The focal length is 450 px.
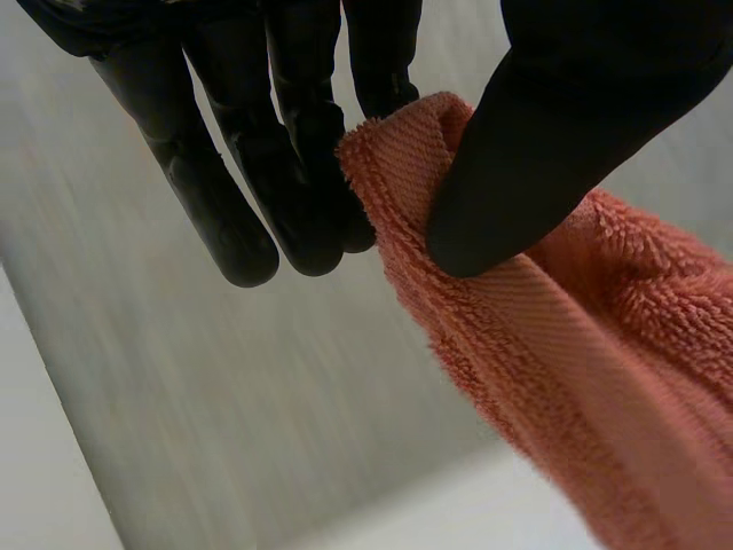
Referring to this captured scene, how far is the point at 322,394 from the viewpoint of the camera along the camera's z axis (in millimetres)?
624

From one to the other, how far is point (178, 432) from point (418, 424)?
0.329m

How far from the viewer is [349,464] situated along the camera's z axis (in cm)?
62.5

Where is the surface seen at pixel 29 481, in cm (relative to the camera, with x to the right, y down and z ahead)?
(-36.1, 21.7, 47.6)

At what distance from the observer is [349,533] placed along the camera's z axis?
1.998ft

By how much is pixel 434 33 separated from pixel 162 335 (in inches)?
23.01

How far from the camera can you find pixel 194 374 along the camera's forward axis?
60.5 cm

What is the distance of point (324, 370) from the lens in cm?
62.6

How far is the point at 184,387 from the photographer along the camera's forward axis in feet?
1.978

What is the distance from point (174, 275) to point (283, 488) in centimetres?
32.7

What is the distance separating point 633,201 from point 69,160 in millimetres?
822

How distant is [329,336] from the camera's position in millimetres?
629

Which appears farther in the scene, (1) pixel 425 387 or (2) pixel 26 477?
(1) pixel 425 387

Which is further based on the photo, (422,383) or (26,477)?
(422,383)

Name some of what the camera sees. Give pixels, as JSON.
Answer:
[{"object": "towel", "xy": [549, 331]}]

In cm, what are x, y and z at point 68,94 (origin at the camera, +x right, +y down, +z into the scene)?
(-40.2, -24.8, 59.8)

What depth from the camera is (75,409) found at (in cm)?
58.4
